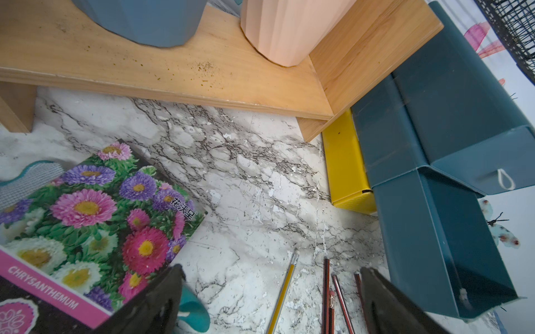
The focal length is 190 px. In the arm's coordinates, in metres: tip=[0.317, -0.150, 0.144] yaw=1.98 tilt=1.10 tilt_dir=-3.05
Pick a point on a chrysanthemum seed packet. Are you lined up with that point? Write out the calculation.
Chrysanthemum seed packet: at (87, 219)
Spot straight below the gripper: (204, 283)
Error right in the picture ≈ -0.105 m
Error up in the picture ≈ 0.040 m
Picture right, in the arm's axes = (cos(yaw), sin(yaw)) = (cos(1.98), sin(1.98)) = (-0.398, 0.917)
Picture up, in the arm's axes = (-sin(yaw), cos(yaw)) = (-0.917, -0.398)
Move = error right × picture right + error up × picture up = -0.105 × (-0.398, 0.917) + 0.040 × (-0.917, -0.398) = (0.005, -0.112) m
Target = tip + move = (0.317, -0.150) + (0.005, -0.112) = (0.322, -0.262) m
Length of the move = √(0.005² + (-0.112)²) = 0.112 m
Lined up (within 0.02 m)? 0.112 ≥ 0.02, so no
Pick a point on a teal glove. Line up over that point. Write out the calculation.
Teal glove: at (194, 312)
Spot straight below the gripper: (204, 283)
Error right in the picture ≈ -0.009 m
Error up in the picture ≈ -0.021 m
Picture right, in the arm's axes = (cos(yaw), sin(yaw)) = (cos(1.98), sin(1.98)) = (-0.398, 0.917)
Picture up, in the arm's axes = (-sin(yaw), cos(yaw)) = (-0.917, -0.398)
Move = error right × picture right + error up × picture up = -0.009 × (-0.398, 0.917) + (-0.021) × (-0.917, -0.398) = (0.023, 0.000) m
Target = tip + move = (0.317, -0.150) + (0.023, 0.000) = (0.340, -0.150) m
Length of the move = √(0.023² + 0.000²) = 0.023 m
Lined up before the move (within 0.02 m)? 0.023 ≥ 0.02, so no
